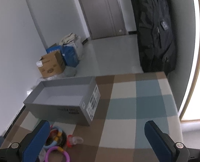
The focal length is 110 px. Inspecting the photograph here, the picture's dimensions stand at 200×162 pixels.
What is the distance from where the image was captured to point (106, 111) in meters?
0.241

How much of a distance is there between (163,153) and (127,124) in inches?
5.62

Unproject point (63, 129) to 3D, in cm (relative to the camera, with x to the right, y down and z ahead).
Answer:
(-8.2, 10.7, 22.7)

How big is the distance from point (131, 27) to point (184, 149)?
98.78 inches

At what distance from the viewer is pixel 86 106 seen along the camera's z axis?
21.0 cm

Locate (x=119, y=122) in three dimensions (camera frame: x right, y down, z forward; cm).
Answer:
(3.8, 8.1, 20.9)

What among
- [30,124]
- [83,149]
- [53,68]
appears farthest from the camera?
[53,68]

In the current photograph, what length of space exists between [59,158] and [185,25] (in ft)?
1.579

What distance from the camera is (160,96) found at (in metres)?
0.230

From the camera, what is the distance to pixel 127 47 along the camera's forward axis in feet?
5.500

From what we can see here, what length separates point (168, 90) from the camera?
23.6 centimetres

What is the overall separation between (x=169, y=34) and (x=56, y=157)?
1.663 feet

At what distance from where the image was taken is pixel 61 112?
212 millimetres

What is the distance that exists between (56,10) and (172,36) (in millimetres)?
1794

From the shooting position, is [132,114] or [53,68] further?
[53,68]

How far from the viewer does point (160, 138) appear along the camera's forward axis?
69mm

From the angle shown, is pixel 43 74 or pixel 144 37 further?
pixel 43 74

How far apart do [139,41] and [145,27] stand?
93 mm

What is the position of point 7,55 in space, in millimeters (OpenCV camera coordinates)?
(-883, -262, 795)

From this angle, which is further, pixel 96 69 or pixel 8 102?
pixel 96 69

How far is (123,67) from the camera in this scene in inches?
47.67

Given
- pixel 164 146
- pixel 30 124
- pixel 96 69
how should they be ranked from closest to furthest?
pixel 164 146 < pixel 30 124 < pixel 96 69

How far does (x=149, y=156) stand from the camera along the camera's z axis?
0.443 ft
